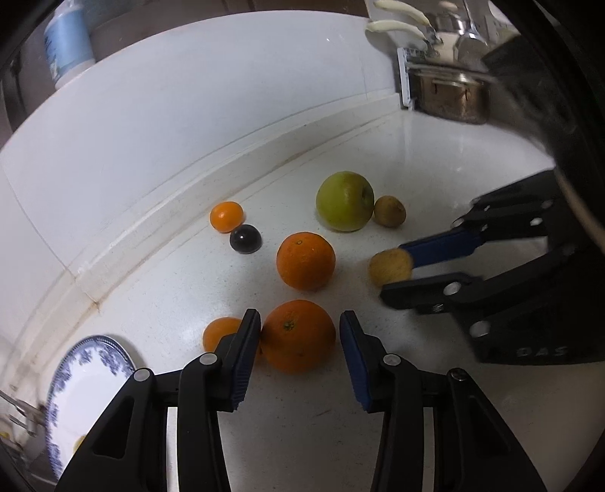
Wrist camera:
Which lies at a shorter distance from the camera: the surface at 293,91 or the surface at 132,296?
Options: the surface at 293,91 | the surface at 132,296
the surface at 132,296
What's the range from the camera to the surface at 249,278?
Options: 7.9 cm | 5.2 cm | 12.1 cm | 18.5 cm
18.5 cm
Determine whether the surface at 227,266 or the surface at 445,147 is closer to the camera.
Options: the surface at 227,266 | the surface at 445,147
the surface at 227,266
How far back from the lens is the surface at 275,237?
Options: 109.8 cm | 21.2 cm | 36.6 cm | 63.4 cm
21.2 cm
How much distance separates the camera from the surface at 395,391?
Options: 10.3 cm | 6.0 cm
6.0 cm
